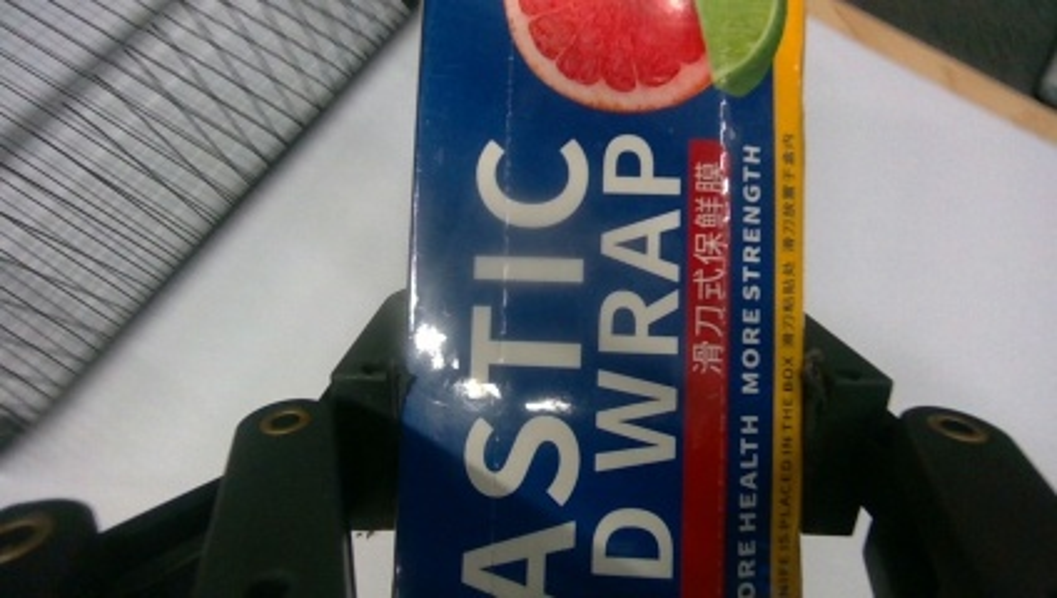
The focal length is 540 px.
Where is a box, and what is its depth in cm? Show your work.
Position in the image: (599, 449)
Edges: (412, 299), (801, 299)
Span in pixels = 801 − 412 = 389 px
Real span ≈ 4.5 cm
Distance from the camera = focal length × real span ÷ span in pixels = 540 × 4.5 ÷ 389 = 6.2 cm
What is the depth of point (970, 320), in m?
0.28
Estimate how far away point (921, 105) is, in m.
0.31
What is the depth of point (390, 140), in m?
0.28
